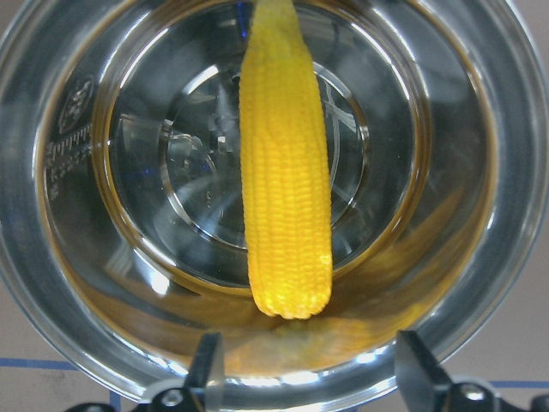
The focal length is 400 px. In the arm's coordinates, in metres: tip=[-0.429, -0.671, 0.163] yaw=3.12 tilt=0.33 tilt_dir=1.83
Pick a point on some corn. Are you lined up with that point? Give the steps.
Corn: pixel (283, 133)
Spot straight below the gripper: (289, 268)
Error right in the image ≈ -0.003 m
Error up in the image ≈ 0.073 m
Image right, in the arm's axes = (cos(yaw), sin(yaw)) = (cos(3.12), sin(3.12)) = (-1.000, 0.022)
Image up, in the arm's axes = (-sin(yaw), cos(yaw)) = (-0.022, -1.000)
Move = error right * image right + error up * image up = -0.003 * (-1.000, 0.022) + 0.073 * (-0.022, -1.000) = (0.001, -0.073) m
Target = tip + move = (-0.429, -0.671) + (0.001, -0.073) = (-0.428, -0.744) m
Distance to move = sqrt(0.001^2 + (-0.073)^2) = 0.073 m
Lined up (within 0.02 m)? 0.073 >= 0.02, so no
